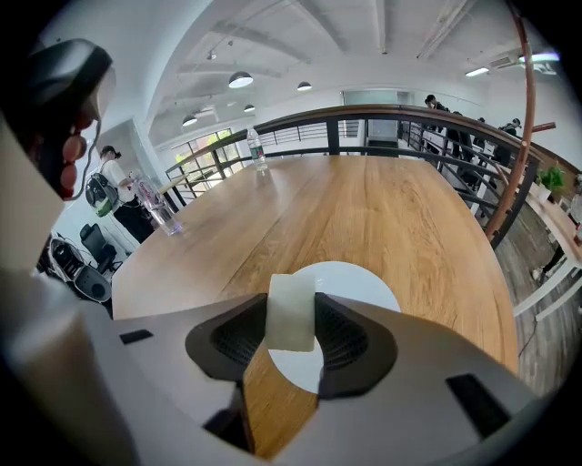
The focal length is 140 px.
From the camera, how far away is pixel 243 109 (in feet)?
14.58

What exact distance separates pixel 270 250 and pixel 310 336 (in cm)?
16.7

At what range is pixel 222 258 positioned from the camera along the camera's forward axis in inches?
9.64

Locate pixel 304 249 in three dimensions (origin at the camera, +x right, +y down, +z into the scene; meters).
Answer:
(0.019, 0.035, 0.226)

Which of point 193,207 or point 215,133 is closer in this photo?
point 193,207

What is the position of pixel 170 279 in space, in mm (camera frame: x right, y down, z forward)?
(-258, 108, 223)

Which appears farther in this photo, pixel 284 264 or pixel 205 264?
pixel 205 264

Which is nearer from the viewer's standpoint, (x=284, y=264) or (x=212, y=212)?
(x=284, y=264)

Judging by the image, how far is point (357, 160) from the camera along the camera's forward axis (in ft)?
1.68

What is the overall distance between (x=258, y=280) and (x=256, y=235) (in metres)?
0.11

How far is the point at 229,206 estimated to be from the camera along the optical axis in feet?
1.35

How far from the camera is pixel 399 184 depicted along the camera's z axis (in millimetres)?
322

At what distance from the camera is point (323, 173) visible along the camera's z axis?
45.9 centimetres

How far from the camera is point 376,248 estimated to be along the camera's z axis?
0.20 metres

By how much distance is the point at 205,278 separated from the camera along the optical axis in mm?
214

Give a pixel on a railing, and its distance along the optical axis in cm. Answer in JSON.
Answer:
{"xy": [382, 119], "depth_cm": 48.4}

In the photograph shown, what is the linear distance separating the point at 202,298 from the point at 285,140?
6299mm

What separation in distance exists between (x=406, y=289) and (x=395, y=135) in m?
6.54

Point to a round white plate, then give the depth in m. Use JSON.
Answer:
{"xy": [359, 280], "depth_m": 0.160}

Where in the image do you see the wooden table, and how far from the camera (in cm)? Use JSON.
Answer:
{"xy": [382, 210], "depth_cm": 25.7}
